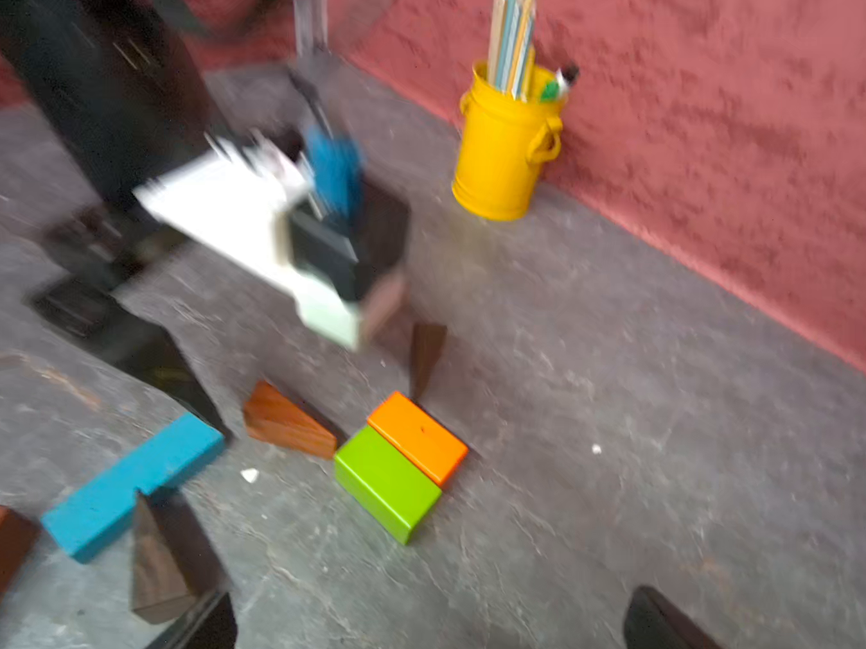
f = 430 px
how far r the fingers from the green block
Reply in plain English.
From the end effector fingertips to the green block it is 0.15 m.
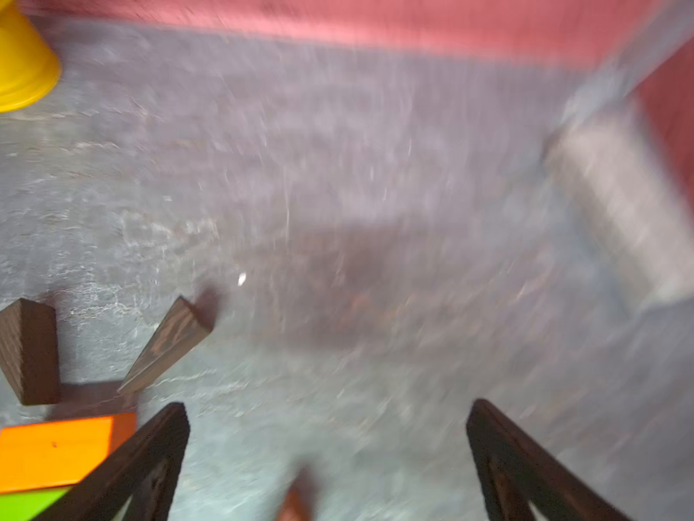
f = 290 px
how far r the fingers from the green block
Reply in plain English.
From the end effector fingertips to the green block it is 0.18 m.
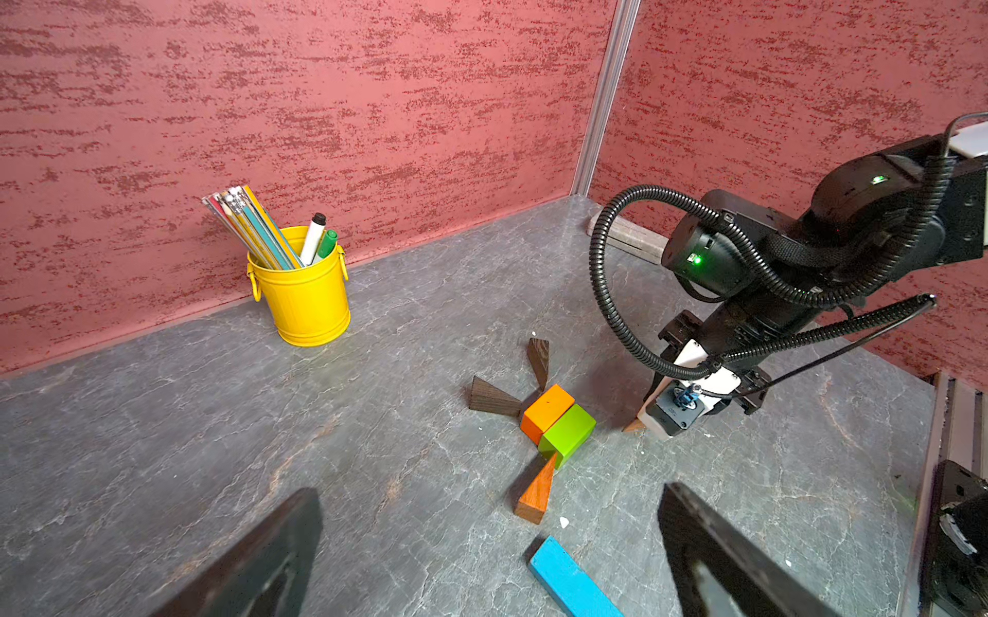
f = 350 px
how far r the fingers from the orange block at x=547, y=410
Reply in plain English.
From the end effector fingertips to the orange block at x=547, y=410 it is 0.31 m.
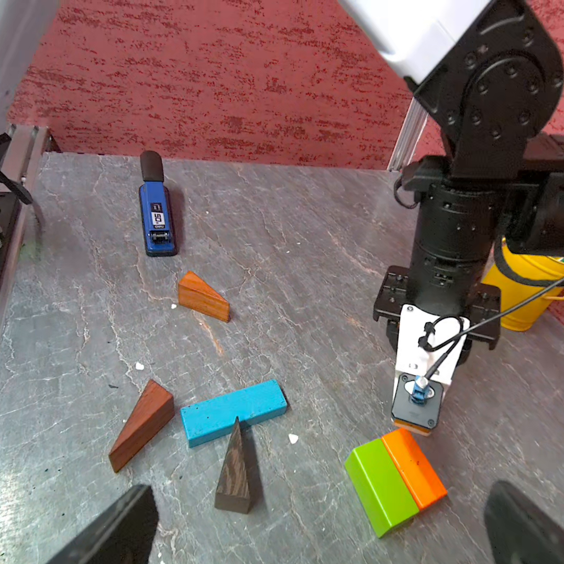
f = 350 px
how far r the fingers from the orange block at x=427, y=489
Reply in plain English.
From the end effector fingertips to the orange block at x=427, y=489 it is 0.23 m.
